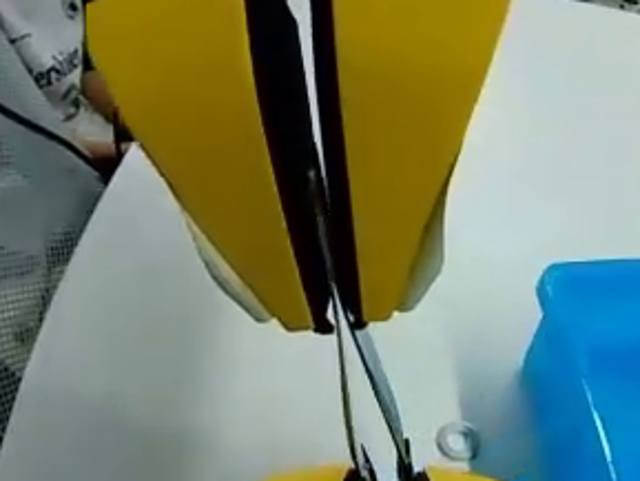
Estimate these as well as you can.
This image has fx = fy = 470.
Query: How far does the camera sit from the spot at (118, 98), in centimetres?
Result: The z-distance from the camera to the spot at (118, 98) is 5.0 centimeters.
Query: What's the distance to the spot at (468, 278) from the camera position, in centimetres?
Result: From where the picture was taken, the spot at (468, 278) is about 21.5 centimeters away.
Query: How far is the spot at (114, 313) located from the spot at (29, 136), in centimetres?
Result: The estimated distance from the spot at (29, 136) to the spot at (114, 313) is 12.8 centimeters.
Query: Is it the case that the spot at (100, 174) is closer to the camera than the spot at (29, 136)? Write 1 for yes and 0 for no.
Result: 0
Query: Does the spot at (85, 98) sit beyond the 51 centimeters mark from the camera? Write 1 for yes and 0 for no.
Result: 1
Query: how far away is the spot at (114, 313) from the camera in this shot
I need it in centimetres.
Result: The distance between the lens and the spot at (114, 313) is 21.2 centimeters.
